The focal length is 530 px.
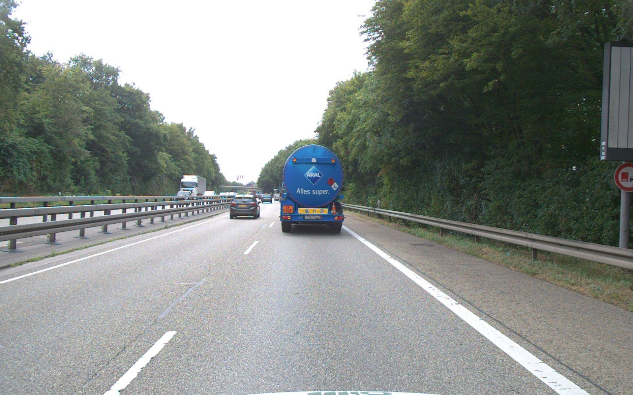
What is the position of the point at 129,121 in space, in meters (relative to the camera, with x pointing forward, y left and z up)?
(79.25, 28.67, 10.28)

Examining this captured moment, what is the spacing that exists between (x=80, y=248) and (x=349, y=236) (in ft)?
31.0

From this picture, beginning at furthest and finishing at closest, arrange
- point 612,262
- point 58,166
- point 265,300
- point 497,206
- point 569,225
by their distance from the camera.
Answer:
1. point 58,166
2. point 497,206
3. point 569,225
4. point 612,262
5. point 265,300

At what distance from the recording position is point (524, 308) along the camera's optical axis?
24.3ft

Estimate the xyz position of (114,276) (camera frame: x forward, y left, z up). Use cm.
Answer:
(983, 383, -146)

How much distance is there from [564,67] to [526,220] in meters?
5.39

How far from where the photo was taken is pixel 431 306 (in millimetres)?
7512

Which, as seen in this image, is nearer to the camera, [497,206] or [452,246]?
[452,246]

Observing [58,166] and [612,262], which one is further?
[58,166]

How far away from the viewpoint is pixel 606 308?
7.53m

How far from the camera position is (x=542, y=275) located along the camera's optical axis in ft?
34.4

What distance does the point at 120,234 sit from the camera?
18.7 meters

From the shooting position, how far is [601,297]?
837 centimetres

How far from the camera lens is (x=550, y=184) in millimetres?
17430

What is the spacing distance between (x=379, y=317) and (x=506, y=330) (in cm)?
153

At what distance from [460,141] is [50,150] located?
41610 millimetres

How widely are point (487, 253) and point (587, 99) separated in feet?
14.7

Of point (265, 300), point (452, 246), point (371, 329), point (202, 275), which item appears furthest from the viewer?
point (452, 246)

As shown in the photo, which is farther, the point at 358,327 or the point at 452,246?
the point at 452,246

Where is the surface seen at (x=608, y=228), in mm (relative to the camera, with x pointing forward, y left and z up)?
(12429, -6706, -754)

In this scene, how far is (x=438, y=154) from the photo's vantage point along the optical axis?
27.7 m

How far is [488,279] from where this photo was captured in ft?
32.8

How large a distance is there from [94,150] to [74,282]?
6333 cm
